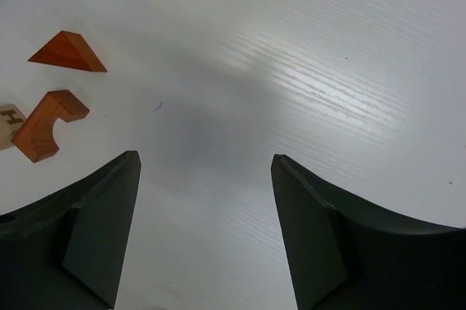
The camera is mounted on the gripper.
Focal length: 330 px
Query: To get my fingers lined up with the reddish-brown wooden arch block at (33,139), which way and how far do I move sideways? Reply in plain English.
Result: 148 mm to the left, roughly.
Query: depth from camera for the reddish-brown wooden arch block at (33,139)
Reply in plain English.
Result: Around 278 mm.
